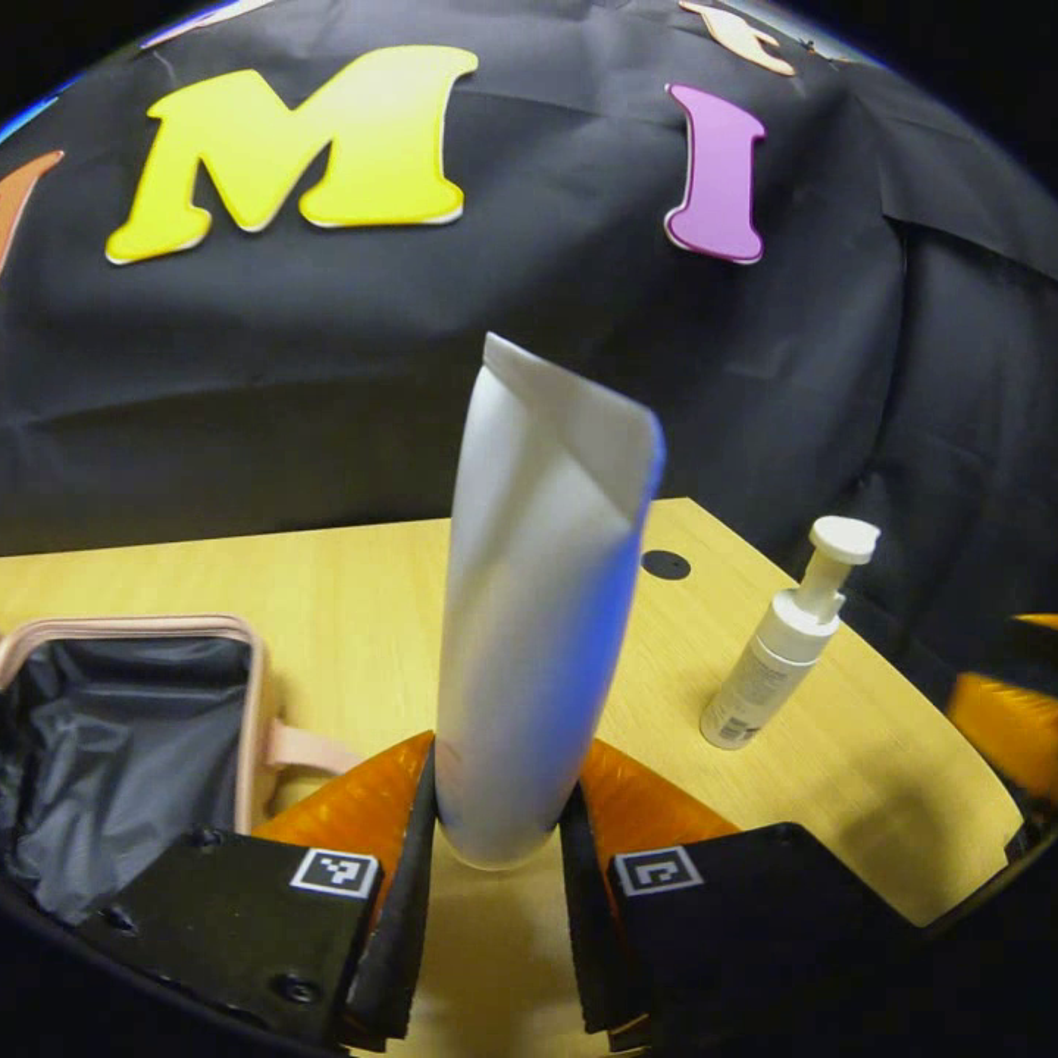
Would getting the white tube to the white pump bottle involve moving it closer to the camera or farther from the camera? farther
In the picture, would the white tube be moved right or left to get to the white pump bottle? right
Is the white tube too wide to fit between gripper fingers that open to 1 centimeter? Reply YES or NO. YES
